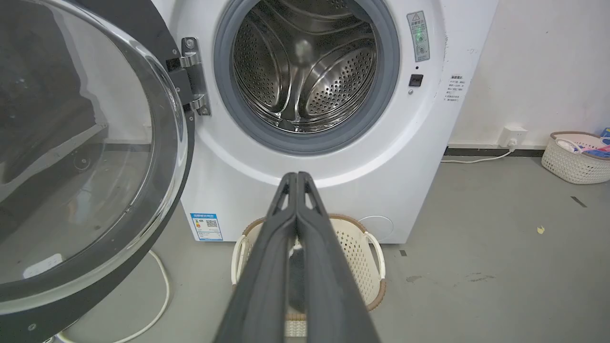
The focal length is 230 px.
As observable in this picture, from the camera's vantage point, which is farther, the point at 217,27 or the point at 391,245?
the point at 391,245

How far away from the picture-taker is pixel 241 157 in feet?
1.73

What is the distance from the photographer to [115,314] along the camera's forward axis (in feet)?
1.74

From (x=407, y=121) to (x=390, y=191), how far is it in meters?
0.17

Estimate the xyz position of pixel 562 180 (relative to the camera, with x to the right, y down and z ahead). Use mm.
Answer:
(1152, 61, 969)

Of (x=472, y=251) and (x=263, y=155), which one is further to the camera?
(x=472, y=251)

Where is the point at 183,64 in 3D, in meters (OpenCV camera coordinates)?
(-0.200, -0.172, 0.387)

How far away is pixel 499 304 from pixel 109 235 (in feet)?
2.73

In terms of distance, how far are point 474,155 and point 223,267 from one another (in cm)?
121.0

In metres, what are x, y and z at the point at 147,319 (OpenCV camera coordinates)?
(-0.357, 0.352, 0.522)

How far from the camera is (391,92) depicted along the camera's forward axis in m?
0.45

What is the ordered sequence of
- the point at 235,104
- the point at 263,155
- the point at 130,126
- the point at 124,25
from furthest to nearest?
the point at 263,155, the point at 235,104, the point at 130,126, the point at 124,25

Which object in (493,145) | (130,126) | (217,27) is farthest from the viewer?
(493,145)

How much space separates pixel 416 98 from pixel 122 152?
20.06 inches

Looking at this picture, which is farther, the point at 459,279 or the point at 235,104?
the point at 459,279

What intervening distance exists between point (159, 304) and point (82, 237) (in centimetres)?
35.3

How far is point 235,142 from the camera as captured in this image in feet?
1.66

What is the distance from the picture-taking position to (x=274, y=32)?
697 mm

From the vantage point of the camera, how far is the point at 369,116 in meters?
0.47

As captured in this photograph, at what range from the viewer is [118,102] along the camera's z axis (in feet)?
1.00

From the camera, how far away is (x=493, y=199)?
87.7 centimetres

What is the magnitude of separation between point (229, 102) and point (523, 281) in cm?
87.8

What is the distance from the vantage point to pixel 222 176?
536 millimetres
